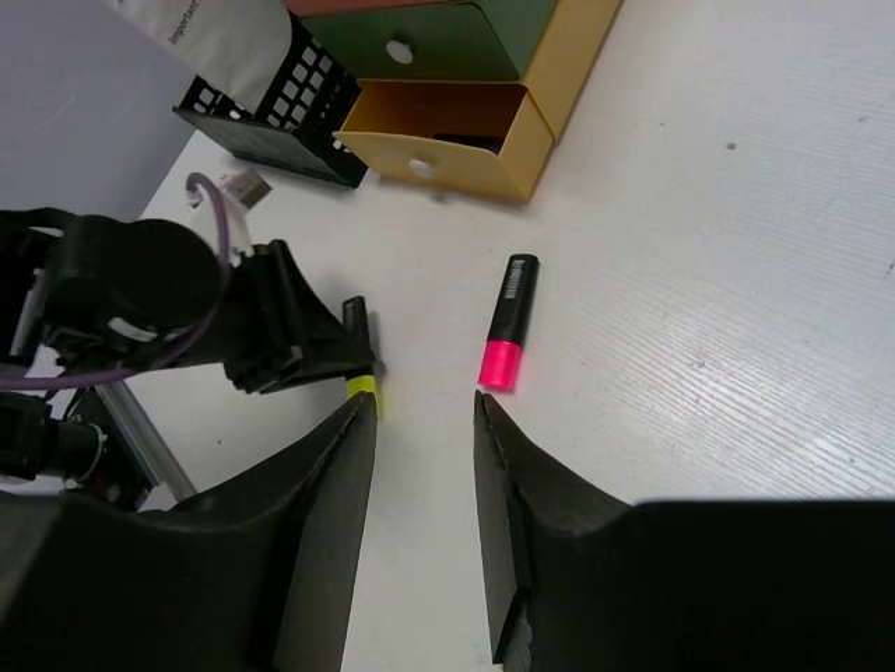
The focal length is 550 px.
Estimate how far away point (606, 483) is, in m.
0.347
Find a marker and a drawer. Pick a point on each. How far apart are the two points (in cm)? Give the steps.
Marker: at (508, 332), depth ~ 40.1 cm
Drawer: at (411, 150), depth ~ 45.4 cm
Difference across the image ~ 16.9 cm
Depth difference = 45.4 - 40.1 = 5.3 cm
Straight-line distance = sqrt(difference across the image**2 + depth difference**2) = sqrt(16.9**2 + 5.3**2) = 17.7 cm
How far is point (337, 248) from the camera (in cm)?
55.1
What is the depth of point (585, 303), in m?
0.395
